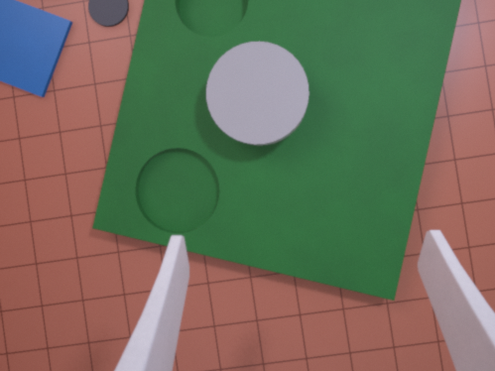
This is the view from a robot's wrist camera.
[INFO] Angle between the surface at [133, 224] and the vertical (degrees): 90°
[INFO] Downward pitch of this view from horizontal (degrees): 82°
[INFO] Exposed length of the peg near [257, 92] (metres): 0.02 m
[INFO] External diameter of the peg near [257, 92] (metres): 0.05 m
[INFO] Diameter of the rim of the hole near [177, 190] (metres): 0.05 m
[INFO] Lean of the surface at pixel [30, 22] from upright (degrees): 90°
